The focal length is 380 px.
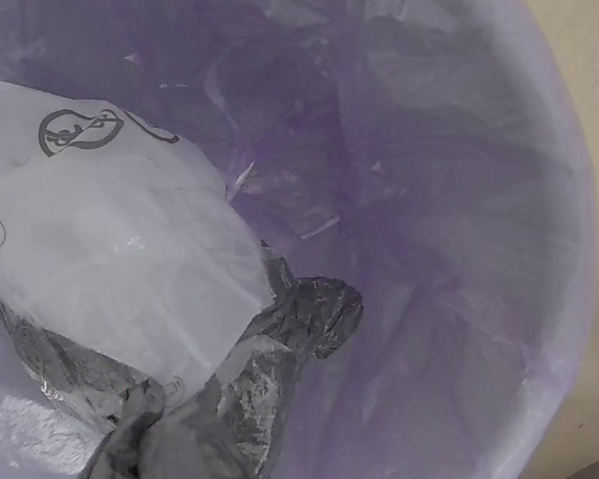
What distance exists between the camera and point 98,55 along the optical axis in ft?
0.425

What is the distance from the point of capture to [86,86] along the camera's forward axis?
136mm

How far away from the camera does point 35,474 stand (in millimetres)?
111

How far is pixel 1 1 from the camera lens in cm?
8.2

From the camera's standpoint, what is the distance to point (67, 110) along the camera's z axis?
0.269ft

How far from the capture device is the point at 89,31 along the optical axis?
0.117 m

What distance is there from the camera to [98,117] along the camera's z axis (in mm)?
86
